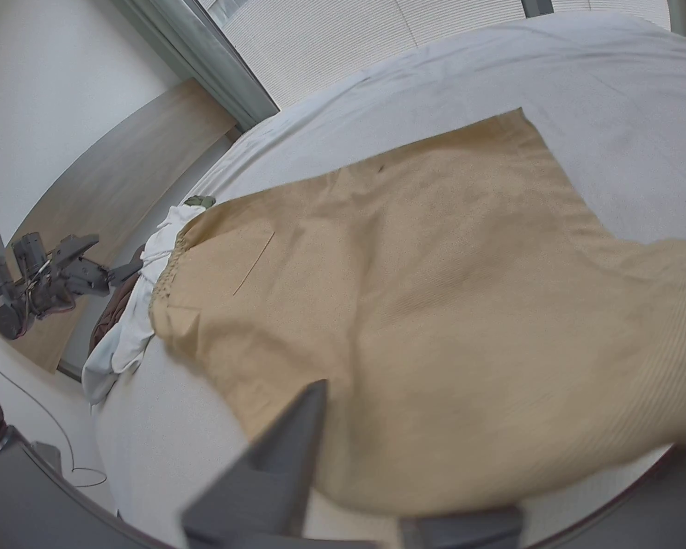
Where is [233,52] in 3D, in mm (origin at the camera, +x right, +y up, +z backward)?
(-600, 1170, -901)

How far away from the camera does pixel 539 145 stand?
0.442 ft

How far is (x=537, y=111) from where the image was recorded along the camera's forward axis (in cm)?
16.6

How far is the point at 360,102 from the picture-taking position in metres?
0.440

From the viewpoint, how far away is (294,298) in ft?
0.556

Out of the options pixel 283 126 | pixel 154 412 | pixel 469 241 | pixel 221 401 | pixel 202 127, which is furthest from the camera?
pixel 202 127

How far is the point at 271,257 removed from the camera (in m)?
0.227

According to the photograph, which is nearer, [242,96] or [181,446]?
[181,446]

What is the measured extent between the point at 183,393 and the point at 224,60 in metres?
1.413

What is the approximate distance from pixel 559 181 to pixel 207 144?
1.409 m

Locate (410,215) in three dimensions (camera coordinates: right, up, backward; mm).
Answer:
(46, 40, -156)

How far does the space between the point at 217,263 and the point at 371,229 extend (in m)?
0.194

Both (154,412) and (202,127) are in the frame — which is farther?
(202,127)

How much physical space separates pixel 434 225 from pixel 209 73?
1.483 metres

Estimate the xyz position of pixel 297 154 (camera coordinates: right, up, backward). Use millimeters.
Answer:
(-90, 230, -426)

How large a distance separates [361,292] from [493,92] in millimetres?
311

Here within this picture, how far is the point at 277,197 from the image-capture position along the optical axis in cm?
27.1

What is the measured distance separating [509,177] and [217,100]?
1543 mm

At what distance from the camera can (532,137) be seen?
0.451ft

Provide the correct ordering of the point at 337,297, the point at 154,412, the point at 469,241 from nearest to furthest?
the point at 469,241 < the point at 337,297 < the point at 154,412

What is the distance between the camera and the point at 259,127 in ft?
3.426

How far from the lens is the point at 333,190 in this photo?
0.742ft

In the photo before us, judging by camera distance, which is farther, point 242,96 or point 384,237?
point 242,96
